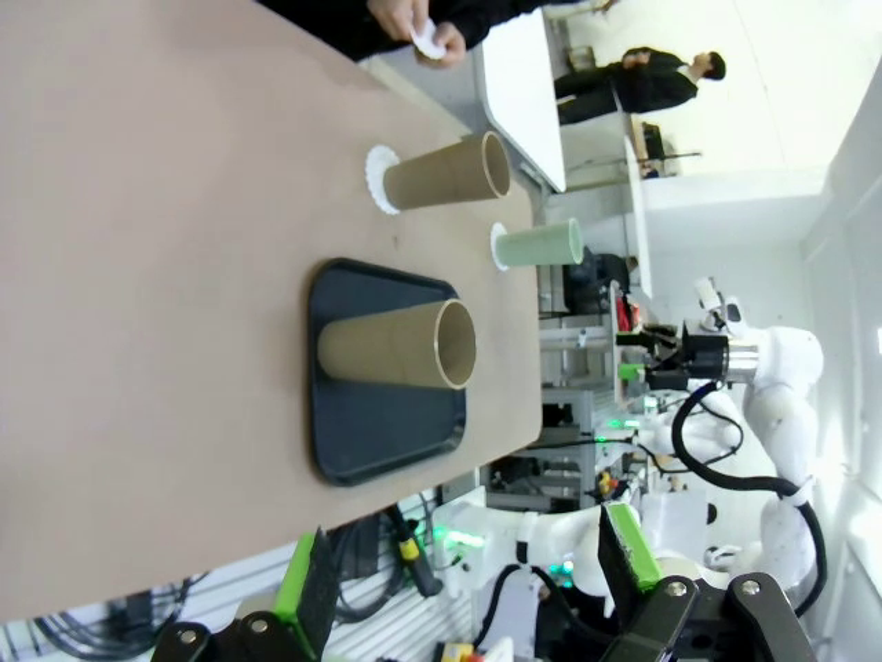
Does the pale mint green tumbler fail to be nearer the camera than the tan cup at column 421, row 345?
yes
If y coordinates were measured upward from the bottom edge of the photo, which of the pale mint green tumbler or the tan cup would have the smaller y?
the tan cup
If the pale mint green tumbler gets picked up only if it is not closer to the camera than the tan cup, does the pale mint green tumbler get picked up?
yes
